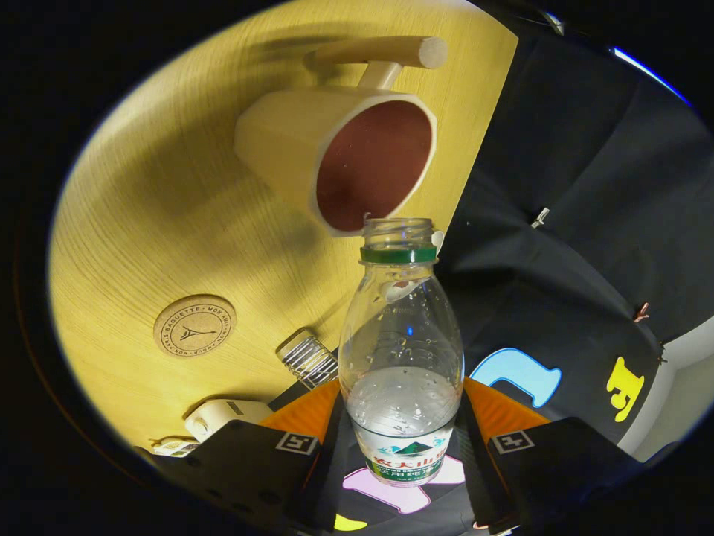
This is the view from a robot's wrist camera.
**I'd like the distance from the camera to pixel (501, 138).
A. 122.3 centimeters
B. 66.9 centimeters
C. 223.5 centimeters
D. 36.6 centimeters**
B.

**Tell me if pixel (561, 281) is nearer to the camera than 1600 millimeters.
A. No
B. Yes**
B.

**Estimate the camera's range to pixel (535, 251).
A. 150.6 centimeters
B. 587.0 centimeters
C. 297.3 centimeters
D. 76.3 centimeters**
D.

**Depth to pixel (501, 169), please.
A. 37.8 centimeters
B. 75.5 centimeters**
B.

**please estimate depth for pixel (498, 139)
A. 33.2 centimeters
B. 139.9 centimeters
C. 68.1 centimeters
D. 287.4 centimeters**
C.

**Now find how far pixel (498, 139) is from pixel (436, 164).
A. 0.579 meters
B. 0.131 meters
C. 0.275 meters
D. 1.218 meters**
A.

